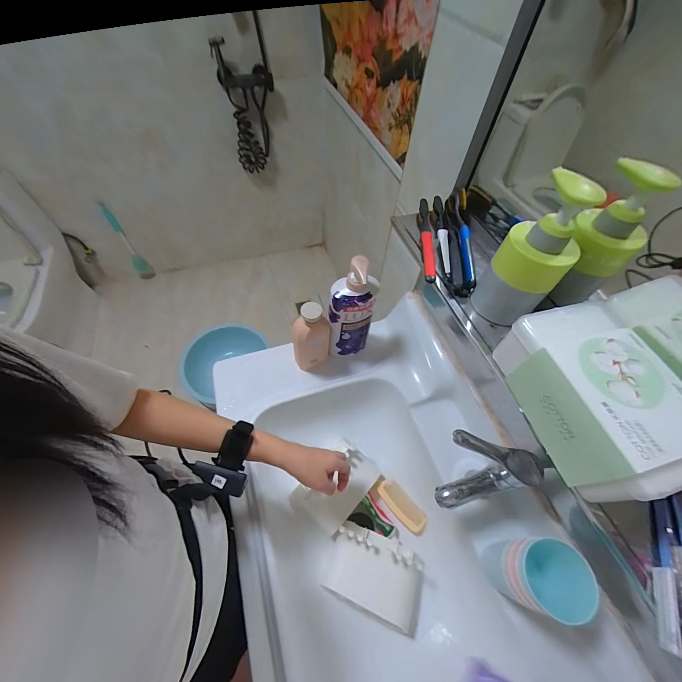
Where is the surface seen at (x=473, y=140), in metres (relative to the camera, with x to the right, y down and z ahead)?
(0.189, -0.285, 0.428)

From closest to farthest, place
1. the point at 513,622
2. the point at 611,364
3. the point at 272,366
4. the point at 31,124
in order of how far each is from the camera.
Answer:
the point at 611,364 < the point at 513,622 < the point at 272,366 < the point at 31,124

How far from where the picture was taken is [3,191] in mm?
1165

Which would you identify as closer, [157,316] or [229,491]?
[229,491]

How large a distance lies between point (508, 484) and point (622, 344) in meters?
0.248

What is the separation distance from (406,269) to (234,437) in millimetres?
603

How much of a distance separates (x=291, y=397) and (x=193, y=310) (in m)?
1.450

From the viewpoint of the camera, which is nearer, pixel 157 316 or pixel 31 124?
pixel 31 124

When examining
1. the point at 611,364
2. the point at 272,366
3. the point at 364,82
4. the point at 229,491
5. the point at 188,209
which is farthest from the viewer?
the point at 188,209

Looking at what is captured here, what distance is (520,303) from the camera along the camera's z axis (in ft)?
1.167

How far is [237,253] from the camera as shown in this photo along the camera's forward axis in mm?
1817

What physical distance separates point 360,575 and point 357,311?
17.99 inches

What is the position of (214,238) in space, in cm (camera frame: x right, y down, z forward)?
(-72.5, -58.6, 172.7)

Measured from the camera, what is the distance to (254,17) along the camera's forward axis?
3.710ft

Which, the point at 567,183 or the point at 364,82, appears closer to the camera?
the point at 567,183

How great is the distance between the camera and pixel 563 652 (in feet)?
1.346

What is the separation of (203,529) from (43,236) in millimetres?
1622

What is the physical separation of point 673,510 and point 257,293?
1.709 m

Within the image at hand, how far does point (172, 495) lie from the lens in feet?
1.242

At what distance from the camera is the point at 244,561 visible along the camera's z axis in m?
0.468

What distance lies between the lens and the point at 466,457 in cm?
54.7

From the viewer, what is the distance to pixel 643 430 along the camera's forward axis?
241 mm

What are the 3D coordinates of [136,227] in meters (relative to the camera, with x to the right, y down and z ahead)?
(-1.063, -0.589, 1.560)
